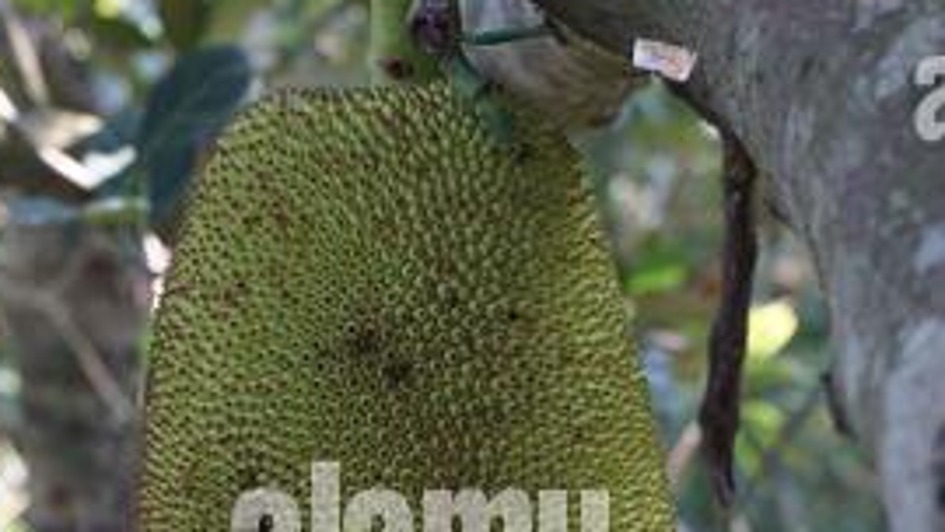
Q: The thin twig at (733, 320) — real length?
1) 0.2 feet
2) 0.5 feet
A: 2
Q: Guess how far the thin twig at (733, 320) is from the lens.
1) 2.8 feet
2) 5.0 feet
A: 2
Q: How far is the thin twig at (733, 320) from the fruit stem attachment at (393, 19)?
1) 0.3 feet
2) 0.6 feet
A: 2
